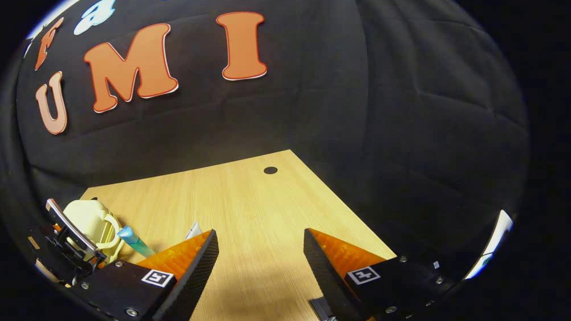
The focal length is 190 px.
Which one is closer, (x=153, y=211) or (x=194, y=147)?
(x=153, y=211)

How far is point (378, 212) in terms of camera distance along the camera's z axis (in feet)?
2.470

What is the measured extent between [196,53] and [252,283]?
2.386 feet

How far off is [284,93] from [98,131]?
0.773m

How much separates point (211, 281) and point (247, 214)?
8.99 inches

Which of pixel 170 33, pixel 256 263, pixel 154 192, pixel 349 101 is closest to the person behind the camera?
pixel 256 263

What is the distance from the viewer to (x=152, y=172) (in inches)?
24.82

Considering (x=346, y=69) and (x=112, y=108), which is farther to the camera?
(x=346, y=69)

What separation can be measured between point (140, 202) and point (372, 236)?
2.414ft

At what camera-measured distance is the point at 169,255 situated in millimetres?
88

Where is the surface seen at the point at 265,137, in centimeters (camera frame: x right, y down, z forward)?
(-8.0, -10.8, 74.0)

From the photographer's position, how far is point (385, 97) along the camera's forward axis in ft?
1.861

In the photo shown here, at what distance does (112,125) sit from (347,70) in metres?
0.947

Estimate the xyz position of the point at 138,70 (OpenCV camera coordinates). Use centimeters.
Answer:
(-47.2, -34.1, 38.7)

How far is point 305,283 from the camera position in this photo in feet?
0.898

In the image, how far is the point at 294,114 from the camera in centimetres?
72.9

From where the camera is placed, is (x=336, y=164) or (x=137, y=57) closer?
(x=137, y=57)

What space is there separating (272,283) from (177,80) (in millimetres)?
693

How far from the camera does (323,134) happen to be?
2.607ft

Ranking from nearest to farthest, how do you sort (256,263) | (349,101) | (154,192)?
(256,263), (154,192), (349,101)

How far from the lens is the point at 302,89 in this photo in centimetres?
67.5

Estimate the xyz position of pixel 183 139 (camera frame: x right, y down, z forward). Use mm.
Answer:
(-382, -89, 611)

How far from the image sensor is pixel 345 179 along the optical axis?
0.847 metres
